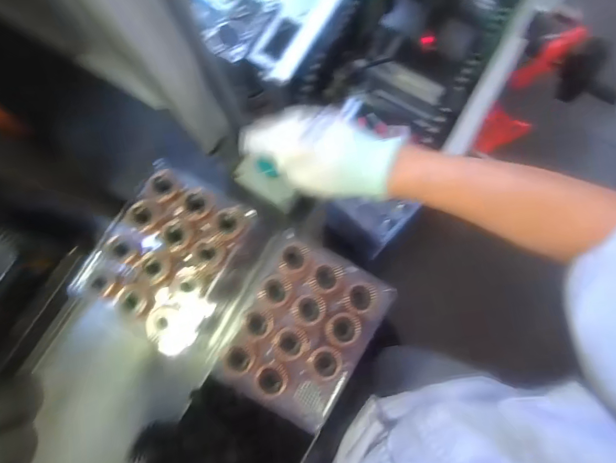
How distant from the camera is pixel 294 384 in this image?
1.591ft

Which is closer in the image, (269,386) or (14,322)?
(269,386)

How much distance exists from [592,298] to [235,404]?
1.397ft

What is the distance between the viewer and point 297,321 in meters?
0.491

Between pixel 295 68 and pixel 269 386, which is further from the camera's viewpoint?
pixel 295 68

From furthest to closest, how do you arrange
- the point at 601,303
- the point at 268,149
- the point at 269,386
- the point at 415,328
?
1. the point at 415,328
2. the point at 269,386
3. the point at 268,149
4. the point at 601,303

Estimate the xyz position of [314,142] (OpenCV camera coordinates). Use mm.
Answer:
(6, -85, 386)

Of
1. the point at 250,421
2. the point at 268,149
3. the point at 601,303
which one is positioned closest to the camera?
the point at 601,303

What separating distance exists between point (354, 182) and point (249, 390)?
0.900 ft

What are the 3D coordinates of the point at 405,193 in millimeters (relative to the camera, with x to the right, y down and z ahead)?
(91, -35, 374)

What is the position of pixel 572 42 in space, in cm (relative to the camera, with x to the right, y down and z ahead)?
(38.4, -27.4, 57.4)

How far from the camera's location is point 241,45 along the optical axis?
604mm

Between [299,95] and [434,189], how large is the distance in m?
0.306

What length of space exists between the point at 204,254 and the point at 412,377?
0.394 meters

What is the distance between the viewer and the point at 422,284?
1.047 m

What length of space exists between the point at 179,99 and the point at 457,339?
34.50 inches

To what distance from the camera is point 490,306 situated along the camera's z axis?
0.921m

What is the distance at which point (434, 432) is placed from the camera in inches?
14.09

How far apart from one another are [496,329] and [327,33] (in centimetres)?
73.3

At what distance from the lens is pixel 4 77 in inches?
29.34

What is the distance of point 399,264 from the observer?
1.076m

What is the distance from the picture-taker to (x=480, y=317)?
94.4 cm
